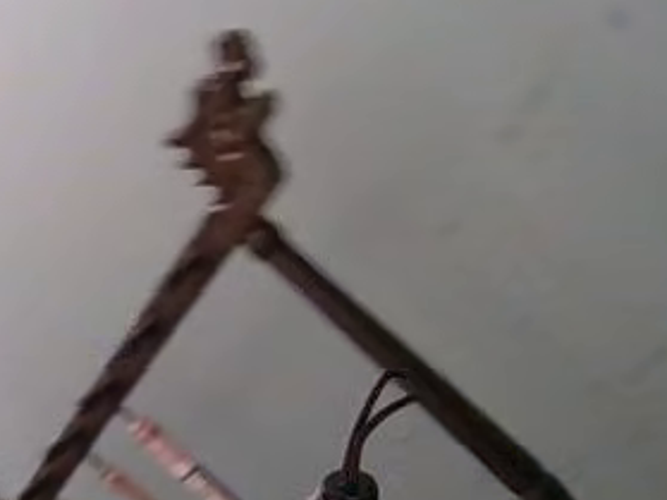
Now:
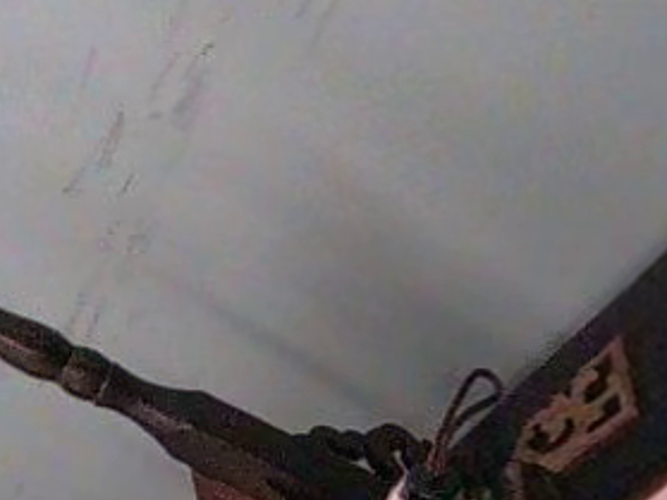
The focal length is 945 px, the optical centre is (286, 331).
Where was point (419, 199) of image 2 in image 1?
out of view
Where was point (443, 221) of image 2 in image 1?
out of view
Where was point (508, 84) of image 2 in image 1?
out of view
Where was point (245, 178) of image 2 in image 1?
out of view
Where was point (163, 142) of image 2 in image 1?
out of view
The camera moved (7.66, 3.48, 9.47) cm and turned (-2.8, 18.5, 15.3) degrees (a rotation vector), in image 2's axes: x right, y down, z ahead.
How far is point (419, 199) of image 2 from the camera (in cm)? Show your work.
Match in image 1: out of view, so can't triangulate
Depth by eye ≈ 32.7 cm
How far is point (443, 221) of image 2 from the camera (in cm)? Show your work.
Match in image 1: out of view, so can't triangulate
Depth by eye ≈ 33.3 cm
